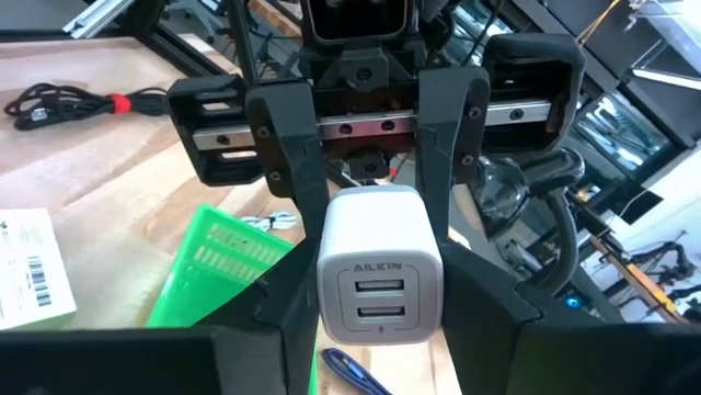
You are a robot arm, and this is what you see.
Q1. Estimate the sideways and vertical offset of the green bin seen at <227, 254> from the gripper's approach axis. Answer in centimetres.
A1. To line the gripper up with the green bin seen at <227, 254> in its own frame, it should move 11.9 cm to the left and 10.5 cm down.

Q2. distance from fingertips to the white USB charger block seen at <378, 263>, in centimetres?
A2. About 2.6 cm.

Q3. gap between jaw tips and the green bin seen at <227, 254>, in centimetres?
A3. The fingertips are 24.1 cm from the green bin seen at <227, 254>.

